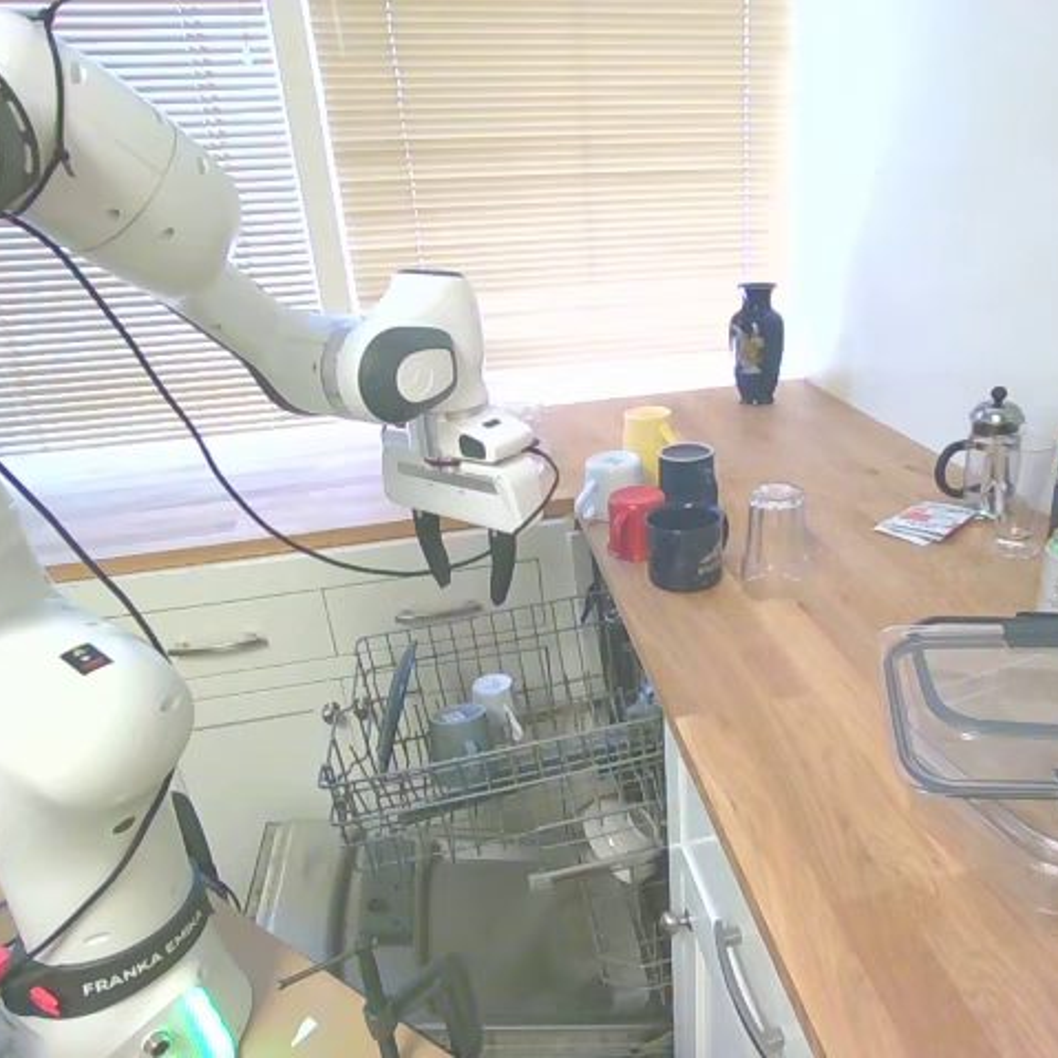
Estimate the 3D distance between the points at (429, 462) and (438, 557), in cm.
13.6
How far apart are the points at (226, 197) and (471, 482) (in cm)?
36.3
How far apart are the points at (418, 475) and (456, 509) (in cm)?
5.8
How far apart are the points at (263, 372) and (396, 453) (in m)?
0.175
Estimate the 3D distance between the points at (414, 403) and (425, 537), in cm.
23.3
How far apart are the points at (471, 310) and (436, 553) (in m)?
0.282
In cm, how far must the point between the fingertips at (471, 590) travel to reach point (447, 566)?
4.5
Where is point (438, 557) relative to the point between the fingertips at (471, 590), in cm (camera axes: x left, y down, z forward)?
3.8, -3.7, 0.3
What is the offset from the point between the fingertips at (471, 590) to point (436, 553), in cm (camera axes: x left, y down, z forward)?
4.0, -4.2, -0.1
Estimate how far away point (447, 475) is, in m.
0.905
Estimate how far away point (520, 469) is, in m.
0.862
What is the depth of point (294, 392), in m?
0.795
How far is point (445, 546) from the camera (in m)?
0.985
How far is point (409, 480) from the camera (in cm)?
93.7
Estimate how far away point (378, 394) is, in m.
0.753
